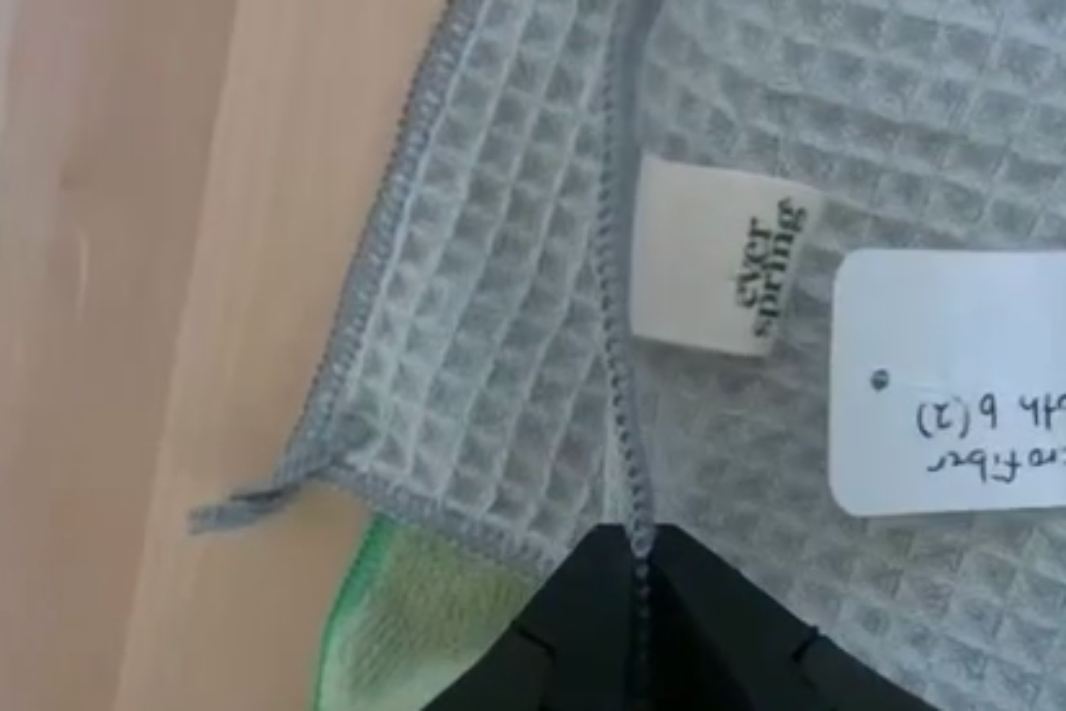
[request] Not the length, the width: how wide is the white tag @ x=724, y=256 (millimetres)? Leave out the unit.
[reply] 23
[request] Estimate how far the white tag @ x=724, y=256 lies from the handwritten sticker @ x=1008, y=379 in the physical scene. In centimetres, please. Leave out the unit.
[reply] 4.1
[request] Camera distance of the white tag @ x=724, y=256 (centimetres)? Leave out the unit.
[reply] 11.7
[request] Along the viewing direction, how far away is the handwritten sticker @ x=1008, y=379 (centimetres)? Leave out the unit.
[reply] 11.0
